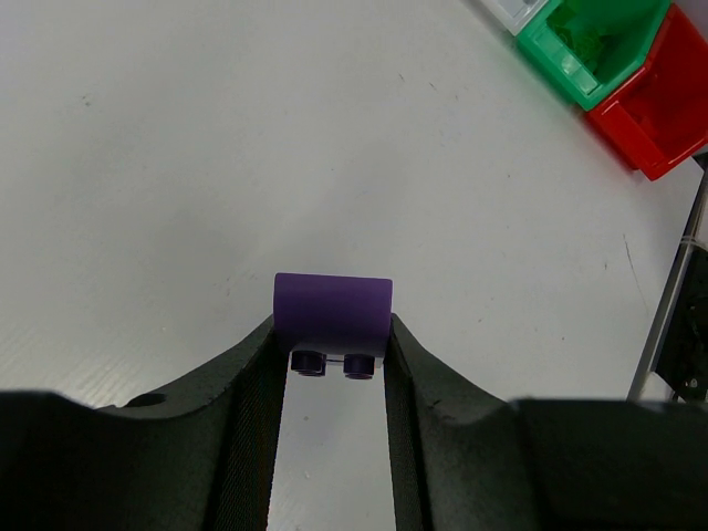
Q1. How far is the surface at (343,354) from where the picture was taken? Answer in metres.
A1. approx. 0.124 m

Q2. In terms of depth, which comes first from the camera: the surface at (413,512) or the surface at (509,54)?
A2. the surface at (413,512)

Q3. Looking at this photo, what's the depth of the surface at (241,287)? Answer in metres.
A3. approx. 0.324 m

